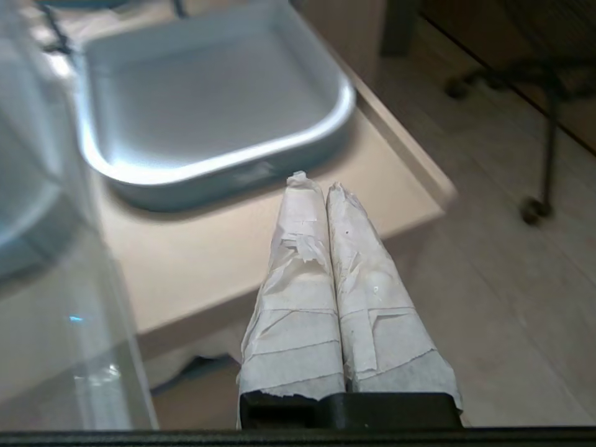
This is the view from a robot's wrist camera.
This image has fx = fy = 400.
**Now determine: pixel (x=464, y=132) or the grey-blue tray at (x=214, y=105), which is farther from the camera?
A. pixel (x=464, y=132)
B. the grey-blue tray at (x=214, y=105)**
A

**From this vantage point, how far off is the door at (x=2, y=267)?
A. 111.3 centimetres
B. 63.5 centimetres
C. 36.2 centimetres**
C

**Could you check if pixel (x=514, y=68) is closer to the camera than 400 centimetres?
A. Yes
B. No**
A

**Which object, pixel (x=422, y=66) or pixel (x=177, y=295), has more distance to the camera?
A. pixel (x=177, y=295)
B. pixel (x=422, y=66)**
B

**When you look at this photo, can you tell me which of the two, pixel (x=519, y=375) or pixel (x=367, y=192), is positioned farther away from the camera that took it?
A. pixel (x=367, y=192)
B. pixel (x=519, y=375)**
B

**please estimate depth for pixel (x=184, y=192)
A. 47.0 centimetres
B. 23.1 centimetres
C. 5.6 centimetres
D. 11.4 centimetres**
A

